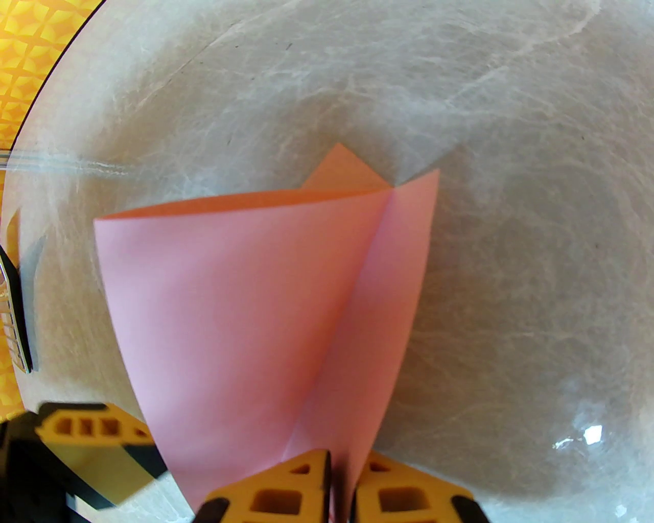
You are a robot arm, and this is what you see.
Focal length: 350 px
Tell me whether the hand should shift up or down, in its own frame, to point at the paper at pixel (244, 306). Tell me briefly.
It's up.
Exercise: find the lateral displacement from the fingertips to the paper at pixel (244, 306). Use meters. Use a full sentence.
With respect to the gripper tips, the lateral displacement of the paper at pixel (244, 306) is 0.022 meters left.
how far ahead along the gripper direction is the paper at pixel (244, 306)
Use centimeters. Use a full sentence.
Measured along the approach axis, the fingertips are short of the paper at pixel (244, 306) by 0.8 centimeters.
